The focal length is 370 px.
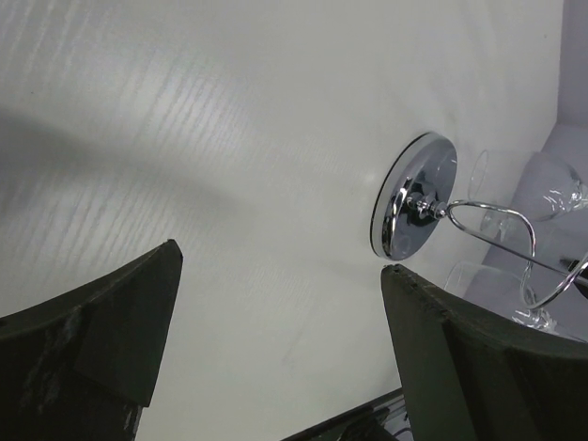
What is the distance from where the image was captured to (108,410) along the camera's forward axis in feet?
0.322

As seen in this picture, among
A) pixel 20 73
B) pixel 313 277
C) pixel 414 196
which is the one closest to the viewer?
pixel 20 73

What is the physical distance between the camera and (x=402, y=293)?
114mm

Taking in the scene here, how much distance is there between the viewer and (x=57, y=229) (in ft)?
0.531

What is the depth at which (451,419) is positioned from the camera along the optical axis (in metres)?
0.079

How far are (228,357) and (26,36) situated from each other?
239 millimetres

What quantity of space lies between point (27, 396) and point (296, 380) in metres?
0.355

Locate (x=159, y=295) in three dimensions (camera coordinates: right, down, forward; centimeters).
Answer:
(-5.0, 2.8, 13.5)

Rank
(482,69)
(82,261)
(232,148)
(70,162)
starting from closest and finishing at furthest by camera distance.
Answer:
(70,162) < (82,261) < (232,148) < (482,69)

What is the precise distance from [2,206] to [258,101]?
133mm

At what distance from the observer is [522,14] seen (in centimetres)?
45.1

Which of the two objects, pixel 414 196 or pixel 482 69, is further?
pixel 482 69

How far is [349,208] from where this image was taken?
0.333 m

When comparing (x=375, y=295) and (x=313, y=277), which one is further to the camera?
(x=375, y=295)

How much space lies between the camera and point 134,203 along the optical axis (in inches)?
7.22

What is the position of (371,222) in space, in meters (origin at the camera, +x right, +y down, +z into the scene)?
(0.079, 0.002, 0.375)

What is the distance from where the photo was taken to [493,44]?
423 mm

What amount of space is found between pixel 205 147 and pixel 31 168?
0.081 m

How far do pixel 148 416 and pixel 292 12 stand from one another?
0.273 metres

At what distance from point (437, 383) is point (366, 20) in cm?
24.2

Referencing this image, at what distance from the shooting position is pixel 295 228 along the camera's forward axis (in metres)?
0.287

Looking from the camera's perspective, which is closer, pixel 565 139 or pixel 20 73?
pixel 20 73

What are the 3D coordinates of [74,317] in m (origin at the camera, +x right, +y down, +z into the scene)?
(-0.053, 0.023, 0.088)
